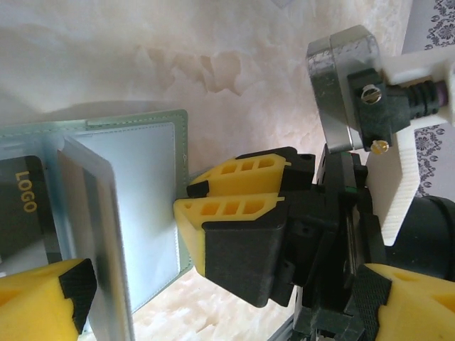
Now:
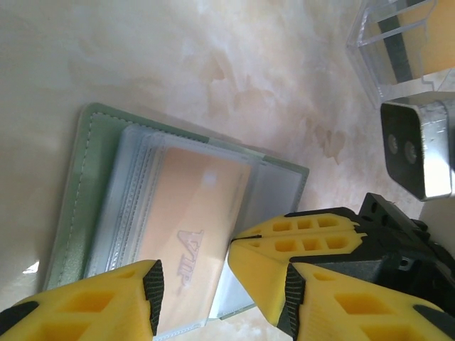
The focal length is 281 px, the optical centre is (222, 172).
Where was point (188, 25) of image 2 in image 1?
out of view
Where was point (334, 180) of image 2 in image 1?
[240, 115]
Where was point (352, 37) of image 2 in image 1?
out of view
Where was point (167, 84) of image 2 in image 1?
out of view
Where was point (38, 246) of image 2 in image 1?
out of view
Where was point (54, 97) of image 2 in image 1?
out of view
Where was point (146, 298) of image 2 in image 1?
on the gripper
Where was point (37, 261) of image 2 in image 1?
out of view
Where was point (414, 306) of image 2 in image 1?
on the gripper
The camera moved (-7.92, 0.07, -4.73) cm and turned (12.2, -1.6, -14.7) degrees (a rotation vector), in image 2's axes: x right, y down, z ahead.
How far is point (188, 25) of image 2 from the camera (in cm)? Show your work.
In image 1: out of view, so can't triangulate
Depth by eye ≈ 11.5 cm
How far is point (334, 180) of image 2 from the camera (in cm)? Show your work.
In image 1: (240, 115)
Lens distortion: small
With the camera's turn undone = (240, 115) rotated by (-12.2, 1.6, 14.7) degrees = (254, 182)
Disparity in x = 254 - 334 = -80 px
Pixels from centre = 254 - 222 = 32 px
Depth = (focal length · move right - pixels from centre · move ahead) / disparity = (281 · (-7.92) - 32 · (-4.73)) / (-80) = (-2225.52 - (-151.36)) / (-80) = -2074.16 / (-80) = 25.9 cm
